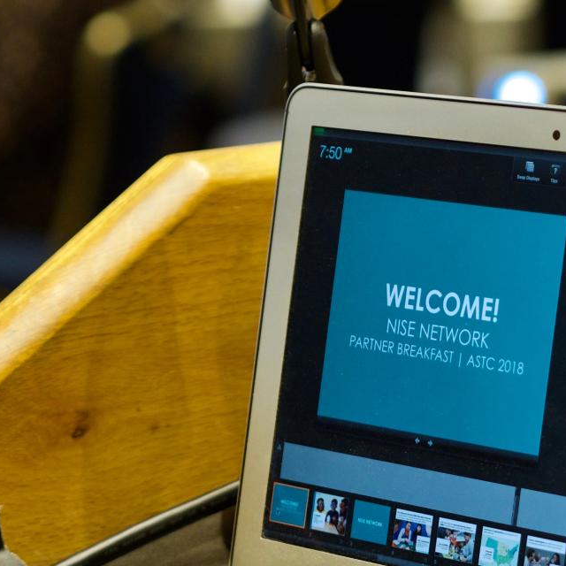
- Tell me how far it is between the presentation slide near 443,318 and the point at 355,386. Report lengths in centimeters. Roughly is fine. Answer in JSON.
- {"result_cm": 5}
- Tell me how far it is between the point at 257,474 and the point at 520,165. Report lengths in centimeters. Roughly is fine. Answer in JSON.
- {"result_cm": 17}
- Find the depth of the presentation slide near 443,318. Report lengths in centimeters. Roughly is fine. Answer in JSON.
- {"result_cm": 83}
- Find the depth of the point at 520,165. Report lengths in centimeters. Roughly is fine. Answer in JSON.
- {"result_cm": 83}
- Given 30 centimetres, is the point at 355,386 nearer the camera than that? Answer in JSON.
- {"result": false}
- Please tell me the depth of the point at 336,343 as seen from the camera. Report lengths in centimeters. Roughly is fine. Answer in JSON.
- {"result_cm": 85}
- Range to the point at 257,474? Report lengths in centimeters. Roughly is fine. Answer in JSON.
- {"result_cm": 86}
